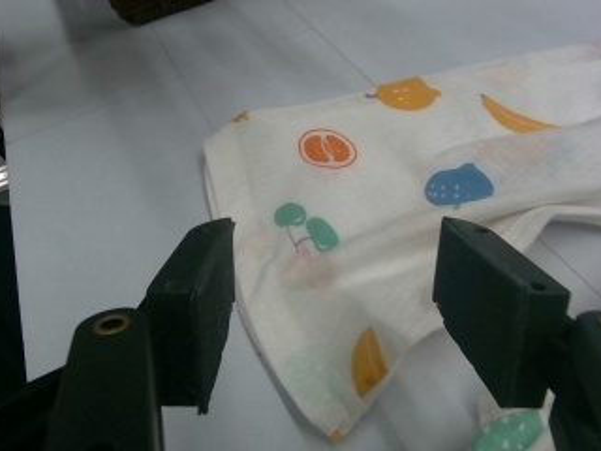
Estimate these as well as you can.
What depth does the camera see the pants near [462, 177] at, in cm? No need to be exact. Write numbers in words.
eighteen centimetres
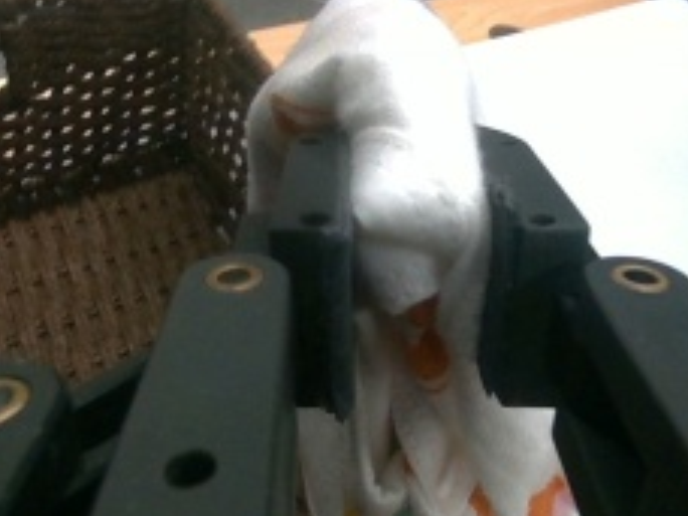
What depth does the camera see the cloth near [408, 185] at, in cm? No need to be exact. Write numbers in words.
nine centimetres
